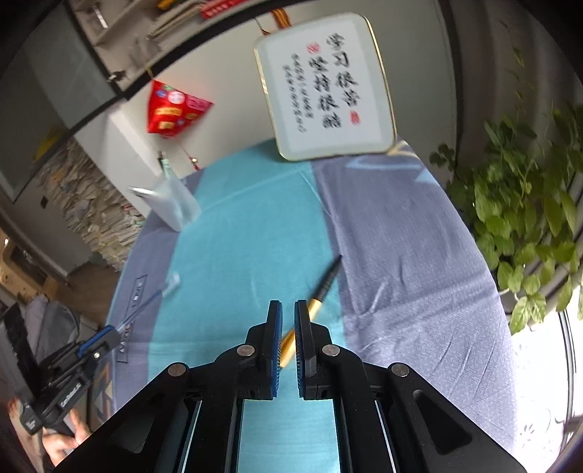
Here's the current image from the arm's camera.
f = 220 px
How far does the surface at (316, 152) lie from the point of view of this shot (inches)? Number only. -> 13.1
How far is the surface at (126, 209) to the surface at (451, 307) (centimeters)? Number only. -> 128.2
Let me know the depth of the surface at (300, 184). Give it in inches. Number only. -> 12.4
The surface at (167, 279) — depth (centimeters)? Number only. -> 30.8
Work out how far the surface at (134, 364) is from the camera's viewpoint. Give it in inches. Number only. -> 9.2
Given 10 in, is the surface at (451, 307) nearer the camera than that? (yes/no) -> Yes.
